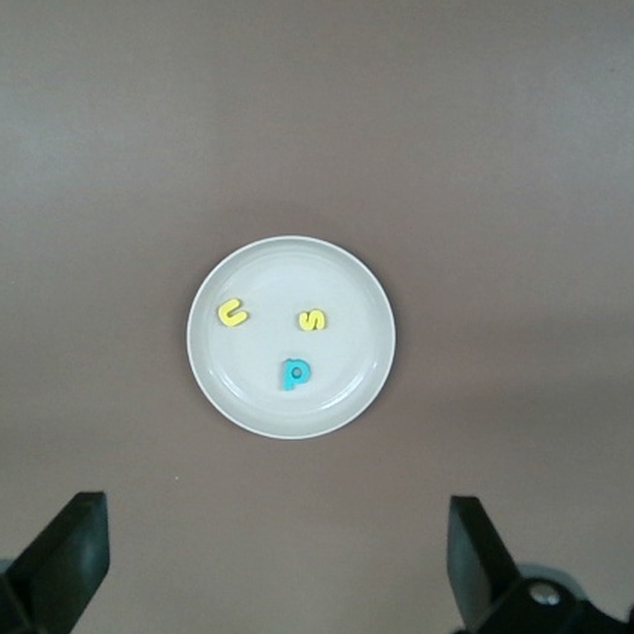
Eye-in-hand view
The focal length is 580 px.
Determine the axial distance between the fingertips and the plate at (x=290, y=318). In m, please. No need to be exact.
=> 0.40 m
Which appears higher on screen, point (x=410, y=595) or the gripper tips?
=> the gripper tips
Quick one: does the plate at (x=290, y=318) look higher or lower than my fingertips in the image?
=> higher
